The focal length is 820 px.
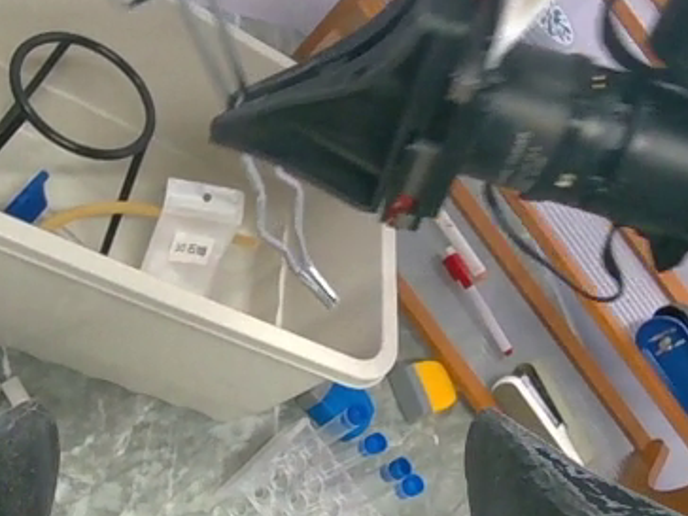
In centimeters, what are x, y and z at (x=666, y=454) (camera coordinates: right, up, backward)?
(31.2, -19.2, -79.6)

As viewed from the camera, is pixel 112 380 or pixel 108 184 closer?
pixel 112 380

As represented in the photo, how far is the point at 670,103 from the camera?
320 millimetres

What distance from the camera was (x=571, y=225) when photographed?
652mm

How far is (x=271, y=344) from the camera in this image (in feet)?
1.339

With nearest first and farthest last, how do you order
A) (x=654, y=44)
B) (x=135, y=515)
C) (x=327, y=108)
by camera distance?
(x=654, y=44), (x=327, y=108), (x=135, y=515)

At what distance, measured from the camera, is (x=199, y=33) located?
1.644ft

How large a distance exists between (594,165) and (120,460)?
323 millimetres

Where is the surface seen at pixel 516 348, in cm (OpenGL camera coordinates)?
(16.0, -8.6, -76.8)

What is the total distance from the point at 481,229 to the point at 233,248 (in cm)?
30.0

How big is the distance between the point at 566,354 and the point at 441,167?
1.775 feet

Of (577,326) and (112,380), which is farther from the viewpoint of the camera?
(577,326)

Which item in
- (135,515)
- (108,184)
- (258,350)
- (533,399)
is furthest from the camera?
(533,399)

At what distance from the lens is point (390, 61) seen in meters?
0.301

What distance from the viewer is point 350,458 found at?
0.595 meters

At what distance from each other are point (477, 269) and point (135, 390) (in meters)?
0.378

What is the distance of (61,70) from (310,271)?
20.6 centimetres

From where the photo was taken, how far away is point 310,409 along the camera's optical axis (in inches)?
23.07

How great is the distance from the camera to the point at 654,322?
611 millimetres

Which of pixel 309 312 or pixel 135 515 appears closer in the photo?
pixel 135 515

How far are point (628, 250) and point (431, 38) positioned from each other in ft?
1.495

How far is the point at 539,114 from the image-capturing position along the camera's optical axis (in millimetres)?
313

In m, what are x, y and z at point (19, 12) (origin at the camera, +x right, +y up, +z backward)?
(-0.193, 0.146, -0.486)
